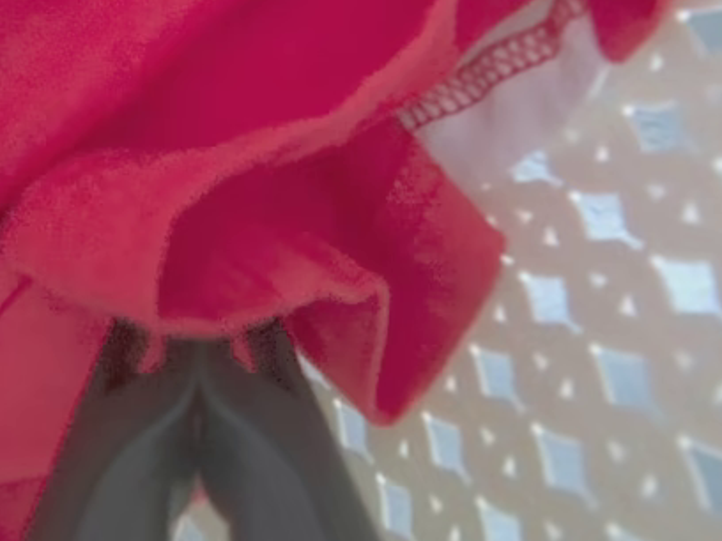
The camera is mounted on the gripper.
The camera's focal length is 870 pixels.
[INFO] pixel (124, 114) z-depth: 9.4 centimetres.
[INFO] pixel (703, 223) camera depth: 9.3 centimetres.
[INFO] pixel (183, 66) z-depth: 9.5 centimetres.
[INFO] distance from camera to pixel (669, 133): 9.8 centimetres.
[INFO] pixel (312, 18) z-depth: 9.9 centimetres.
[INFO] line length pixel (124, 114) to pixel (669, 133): 5.9 centimetres.
